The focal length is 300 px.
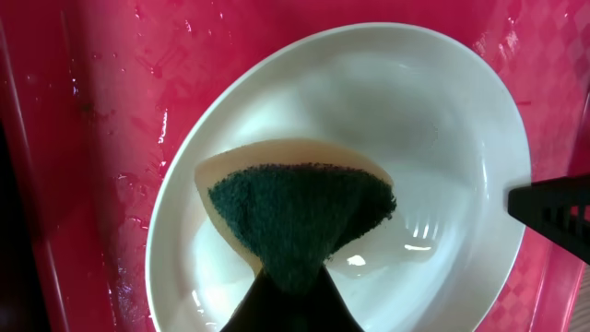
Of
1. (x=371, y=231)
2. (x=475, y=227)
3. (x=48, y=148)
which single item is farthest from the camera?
(x=475, y=227)

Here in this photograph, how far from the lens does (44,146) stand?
96mm

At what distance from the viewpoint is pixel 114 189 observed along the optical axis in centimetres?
11.2

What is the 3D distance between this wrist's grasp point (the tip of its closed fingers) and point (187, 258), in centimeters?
5.4

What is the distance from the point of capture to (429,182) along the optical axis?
0.505ft

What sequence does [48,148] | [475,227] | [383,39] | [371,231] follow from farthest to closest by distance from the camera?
1. [475,227]
2. [371,231]
3. [383,39]
4. [48,148]

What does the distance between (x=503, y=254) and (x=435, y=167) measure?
77mm

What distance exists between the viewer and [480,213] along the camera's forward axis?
6.67 inches

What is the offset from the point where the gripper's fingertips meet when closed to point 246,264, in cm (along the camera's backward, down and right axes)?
(-3.6, 0.9, -2.1)

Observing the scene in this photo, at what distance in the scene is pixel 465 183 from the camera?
161 millimetres

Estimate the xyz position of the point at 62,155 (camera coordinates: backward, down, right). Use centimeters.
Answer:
(-10.0, -0.4, -7.9)

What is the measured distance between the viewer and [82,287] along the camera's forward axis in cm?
11.2

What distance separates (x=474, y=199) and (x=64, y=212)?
0.191 metres

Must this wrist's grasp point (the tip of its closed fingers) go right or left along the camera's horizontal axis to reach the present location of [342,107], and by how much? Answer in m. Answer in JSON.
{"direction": "right", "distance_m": 0.021}

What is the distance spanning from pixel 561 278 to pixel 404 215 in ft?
0.497

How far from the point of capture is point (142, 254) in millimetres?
121

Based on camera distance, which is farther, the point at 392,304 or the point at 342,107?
the point at 392,304

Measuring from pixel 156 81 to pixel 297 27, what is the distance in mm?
58

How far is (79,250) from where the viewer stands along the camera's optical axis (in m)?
0.109

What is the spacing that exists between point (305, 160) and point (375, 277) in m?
0.081

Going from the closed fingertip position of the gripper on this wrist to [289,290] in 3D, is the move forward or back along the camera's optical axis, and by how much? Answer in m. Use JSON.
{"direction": "back", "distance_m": 0.020}

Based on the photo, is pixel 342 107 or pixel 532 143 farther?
pixel 532 143

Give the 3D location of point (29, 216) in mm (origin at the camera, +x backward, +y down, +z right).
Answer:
(-96, 16, -87)

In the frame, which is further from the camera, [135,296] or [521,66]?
[521,66]

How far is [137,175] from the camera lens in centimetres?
11.4

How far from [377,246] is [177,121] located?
11.2 centimetres

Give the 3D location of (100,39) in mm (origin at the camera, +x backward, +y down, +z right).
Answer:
(-100, -43, -66)
